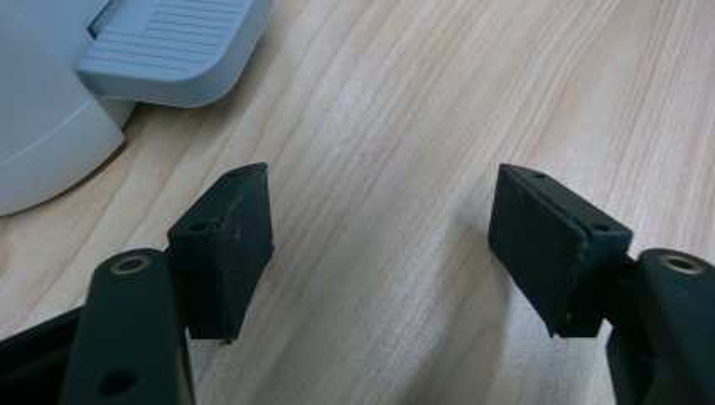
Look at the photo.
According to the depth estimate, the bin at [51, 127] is 9 cm from the camera.
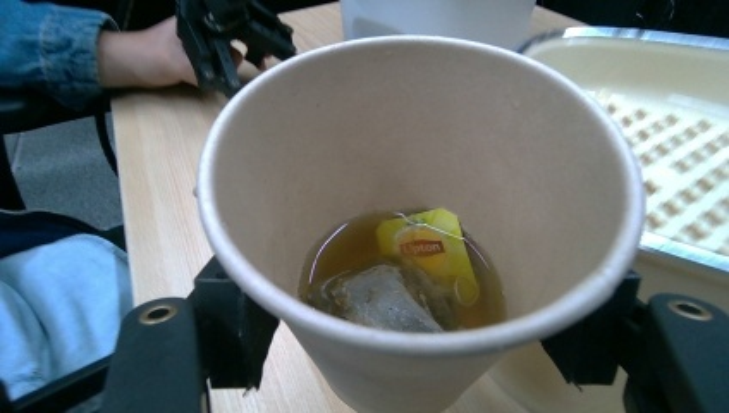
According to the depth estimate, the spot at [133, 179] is 32 cm from the camera.
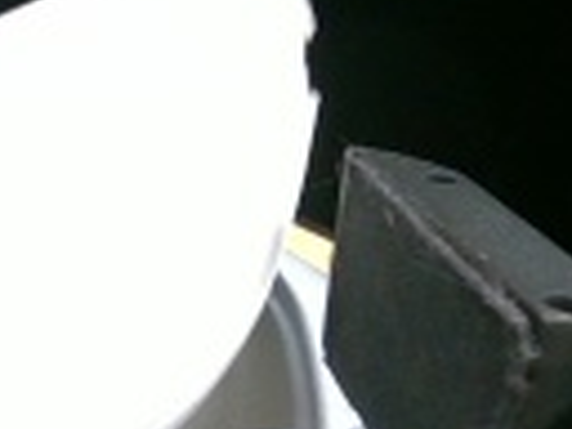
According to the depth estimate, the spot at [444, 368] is 9 cm from the camera.
